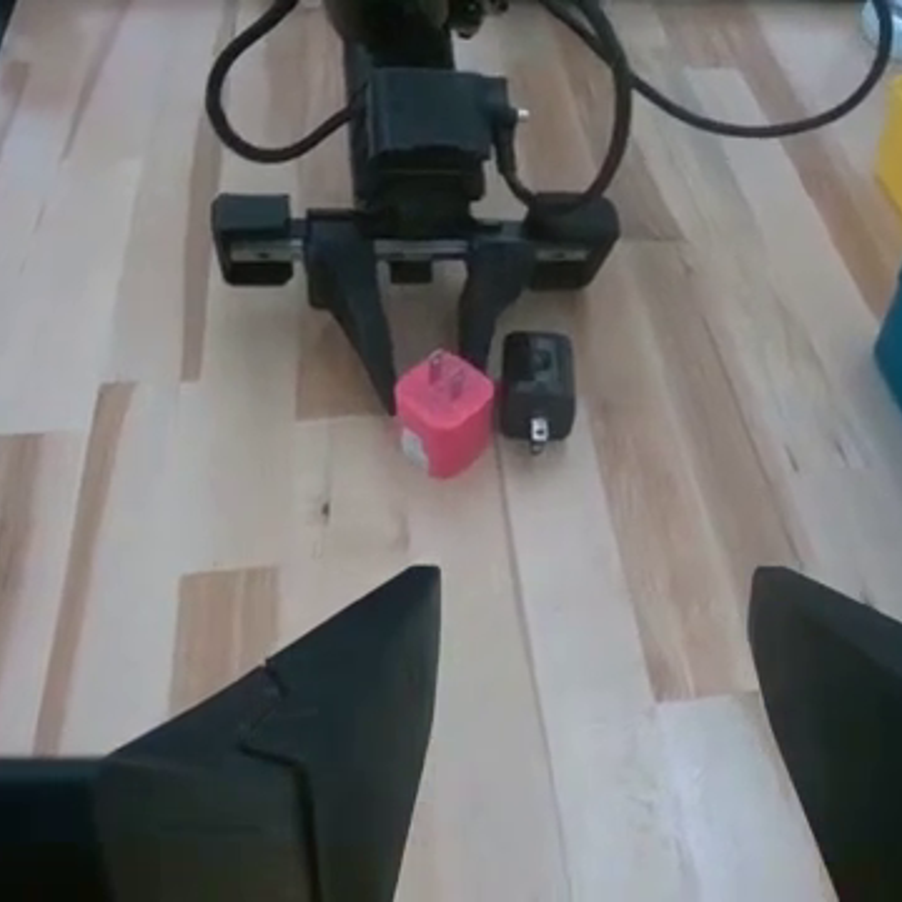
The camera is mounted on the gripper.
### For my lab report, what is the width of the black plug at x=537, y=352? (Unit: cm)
The true width of the black plug at x=537, y=352 is 3.1 centimetres.

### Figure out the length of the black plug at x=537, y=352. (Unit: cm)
The actual length of the black plug at x=537, y=352 is close to 5.3 centimetres.

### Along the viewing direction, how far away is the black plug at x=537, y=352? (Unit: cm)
The black plug at x=537, y=352 has a depth from the camera of 36.2 centimetres.

